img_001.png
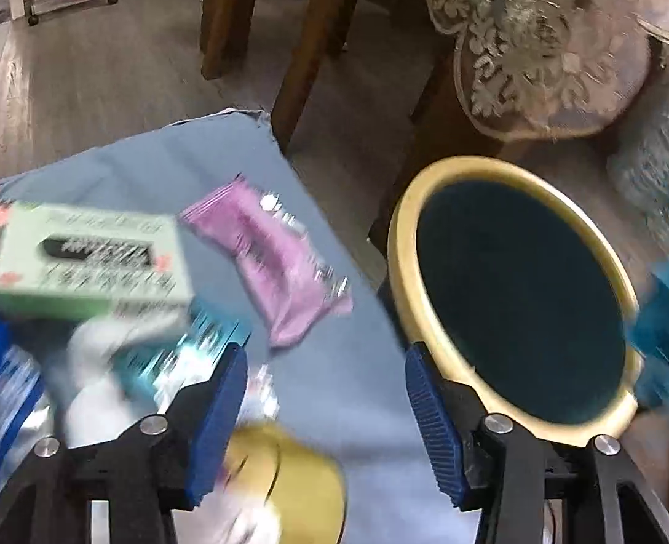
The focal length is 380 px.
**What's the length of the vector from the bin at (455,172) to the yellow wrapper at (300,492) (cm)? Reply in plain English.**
About 25.9 cm.

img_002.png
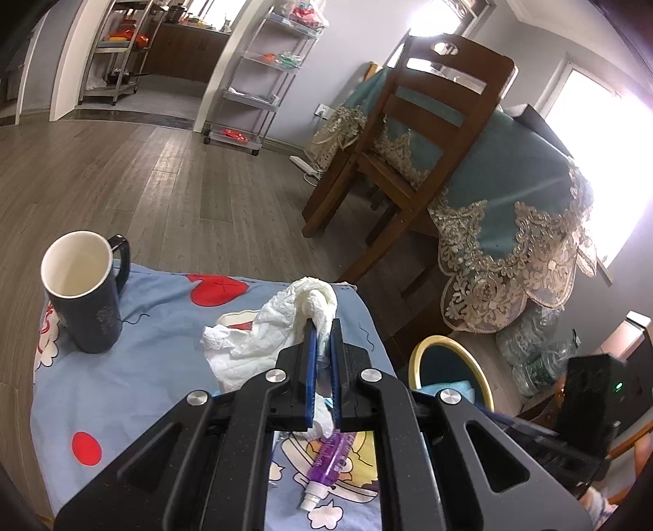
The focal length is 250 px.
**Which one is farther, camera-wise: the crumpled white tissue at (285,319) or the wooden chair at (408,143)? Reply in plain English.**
the wooden chair

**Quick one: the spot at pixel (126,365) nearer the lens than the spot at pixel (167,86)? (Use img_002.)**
Yes.

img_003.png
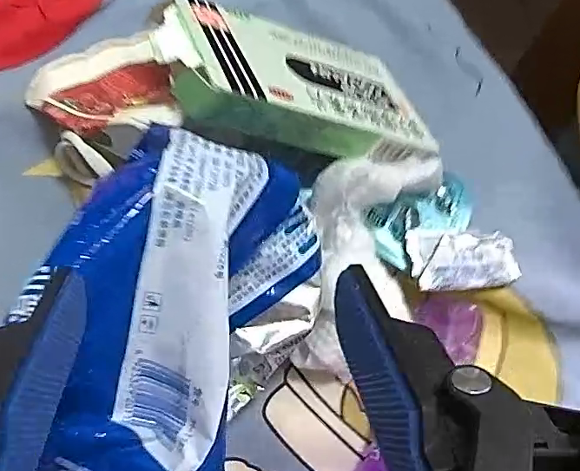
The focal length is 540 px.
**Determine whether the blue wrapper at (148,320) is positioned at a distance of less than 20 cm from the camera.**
Yes.

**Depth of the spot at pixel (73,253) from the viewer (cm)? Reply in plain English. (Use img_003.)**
Estimated at 13.4 cm.

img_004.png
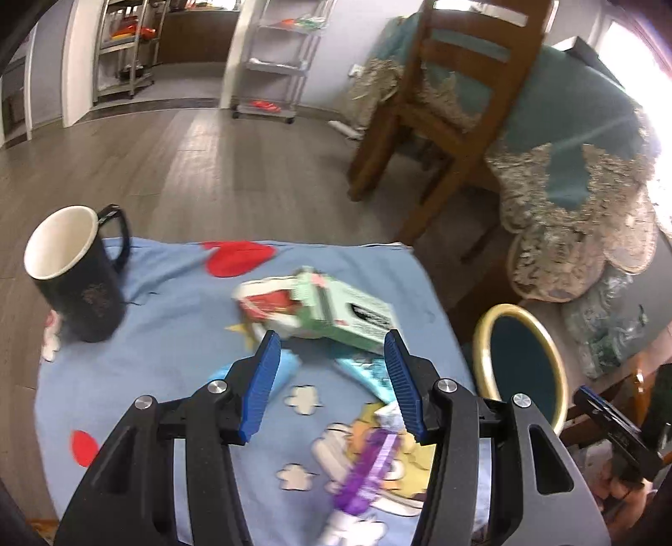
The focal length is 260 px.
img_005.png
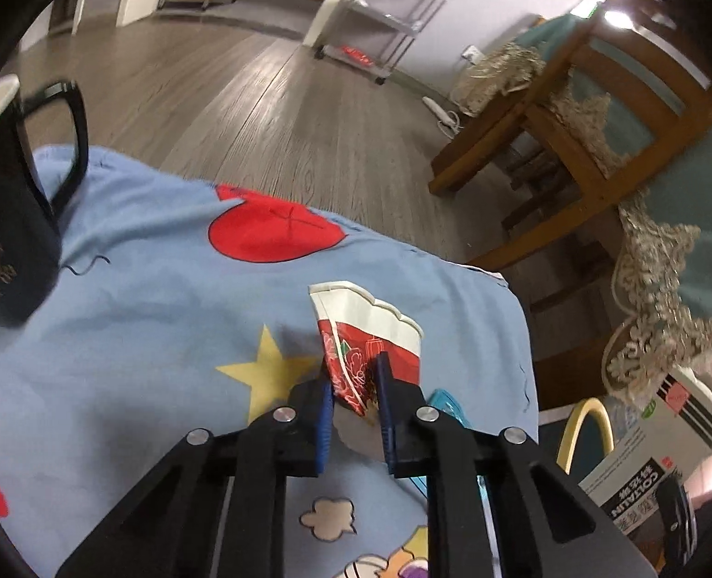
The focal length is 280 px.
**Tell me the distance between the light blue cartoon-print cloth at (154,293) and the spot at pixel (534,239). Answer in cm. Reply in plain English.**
Close to 56.6 cm.

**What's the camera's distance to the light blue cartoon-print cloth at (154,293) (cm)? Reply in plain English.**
Depth: 11.9 cm.

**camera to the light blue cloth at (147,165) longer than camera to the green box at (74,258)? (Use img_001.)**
Yes.

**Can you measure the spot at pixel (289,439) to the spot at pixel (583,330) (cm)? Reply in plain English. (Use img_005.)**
Estimated: 143.1 cm.

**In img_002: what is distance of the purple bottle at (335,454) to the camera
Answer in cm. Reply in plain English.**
The camera is 22.6 cm from the purple bottle at (335,454).

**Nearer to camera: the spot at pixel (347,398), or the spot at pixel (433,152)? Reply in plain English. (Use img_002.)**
That would be the spot at pixel (347,398).

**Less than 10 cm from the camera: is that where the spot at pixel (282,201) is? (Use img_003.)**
No.

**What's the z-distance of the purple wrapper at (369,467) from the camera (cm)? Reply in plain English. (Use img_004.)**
Approximately 17.7 cm.

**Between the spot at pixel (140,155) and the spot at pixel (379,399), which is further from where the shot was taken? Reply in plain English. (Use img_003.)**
My answer is the spot at pixel (140,155).

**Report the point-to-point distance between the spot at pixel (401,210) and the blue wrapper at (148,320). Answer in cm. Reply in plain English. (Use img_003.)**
About 14.5 cm apart.

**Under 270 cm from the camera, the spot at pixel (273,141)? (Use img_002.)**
Yes.

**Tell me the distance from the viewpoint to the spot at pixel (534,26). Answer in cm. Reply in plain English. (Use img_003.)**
Looks like 78.3 cm.

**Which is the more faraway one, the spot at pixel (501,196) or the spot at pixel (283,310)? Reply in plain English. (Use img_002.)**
The more distant is the spot at pixel (501,196).

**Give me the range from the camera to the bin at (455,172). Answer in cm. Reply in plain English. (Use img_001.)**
I'd say 29.4 cm.

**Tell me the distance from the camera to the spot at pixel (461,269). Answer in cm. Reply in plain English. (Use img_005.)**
25.3 cm.

